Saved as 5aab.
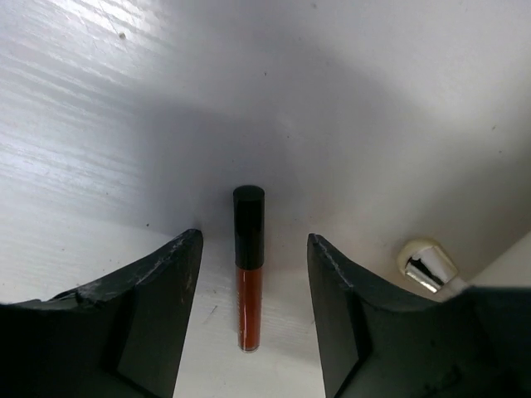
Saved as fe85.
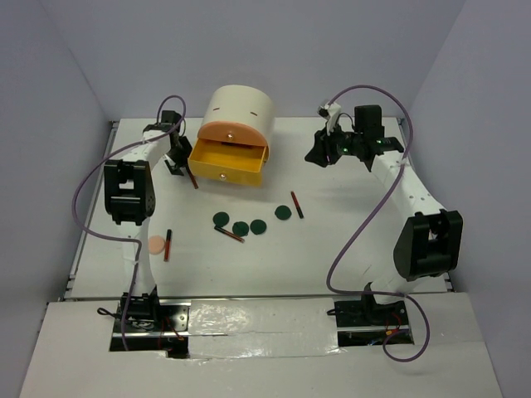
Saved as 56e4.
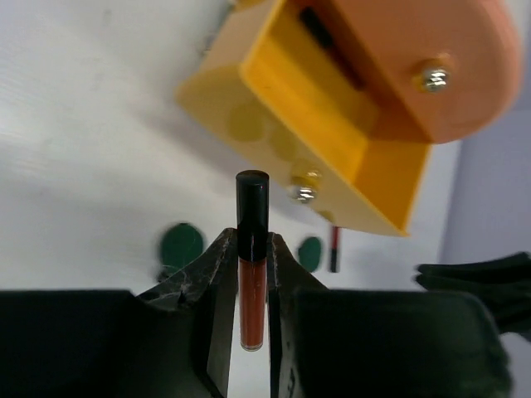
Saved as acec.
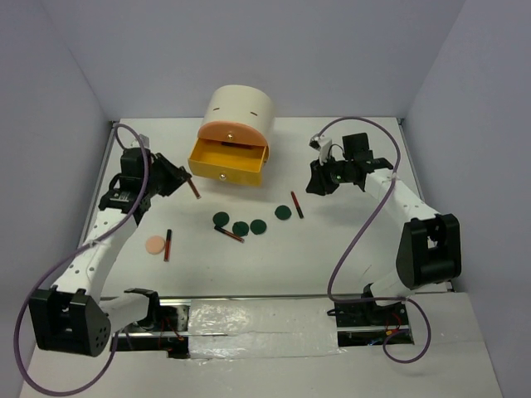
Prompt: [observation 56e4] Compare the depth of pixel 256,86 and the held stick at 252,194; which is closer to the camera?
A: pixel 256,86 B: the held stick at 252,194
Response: B

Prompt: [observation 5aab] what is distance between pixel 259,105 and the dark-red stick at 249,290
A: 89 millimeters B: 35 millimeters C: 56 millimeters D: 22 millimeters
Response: A

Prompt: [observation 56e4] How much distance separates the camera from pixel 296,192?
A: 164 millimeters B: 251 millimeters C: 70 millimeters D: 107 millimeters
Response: B

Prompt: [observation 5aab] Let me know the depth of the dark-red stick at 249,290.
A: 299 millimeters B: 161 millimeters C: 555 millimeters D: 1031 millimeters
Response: B

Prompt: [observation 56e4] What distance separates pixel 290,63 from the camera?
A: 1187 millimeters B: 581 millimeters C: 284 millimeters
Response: C

